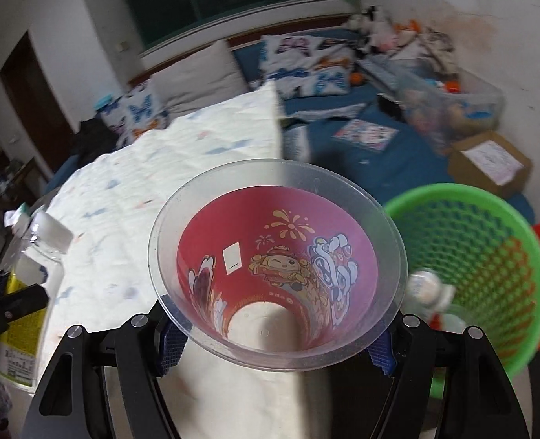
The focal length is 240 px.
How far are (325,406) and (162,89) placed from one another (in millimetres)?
1801

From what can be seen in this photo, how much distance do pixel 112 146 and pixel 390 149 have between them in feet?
6.04

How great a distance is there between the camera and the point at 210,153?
41.2 cm

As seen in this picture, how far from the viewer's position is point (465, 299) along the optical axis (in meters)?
0.32

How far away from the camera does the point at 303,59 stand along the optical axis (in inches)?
47.67

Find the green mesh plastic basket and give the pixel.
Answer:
[481,254]

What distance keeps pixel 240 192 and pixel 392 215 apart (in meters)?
0.24

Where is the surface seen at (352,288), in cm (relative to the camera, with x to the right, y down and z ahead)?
(3.4, 2.9, 9.3)

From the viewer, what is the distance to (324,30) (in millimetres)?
1214

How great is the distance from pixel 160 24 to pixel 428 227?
273.2 cm

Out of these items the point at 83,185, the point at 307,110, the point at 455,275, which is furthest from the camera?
the point at 307,110

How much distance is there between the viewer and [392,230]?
0.09 m

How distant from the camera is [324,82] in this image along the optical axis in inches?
46.53

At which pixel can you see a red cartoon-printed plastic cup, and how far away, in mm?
[277,266], 128 mm

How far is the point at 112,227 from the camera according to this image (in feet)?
1.15

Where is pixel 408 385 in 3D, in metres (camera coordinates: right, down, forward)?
(0.036, 0.044, 0.045)

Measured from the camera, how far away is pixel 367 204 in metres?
0.10

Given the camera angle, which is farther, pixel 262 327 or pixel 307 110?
pixel 307 110

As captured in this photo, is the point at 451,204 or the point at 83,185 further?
the point at 83,185
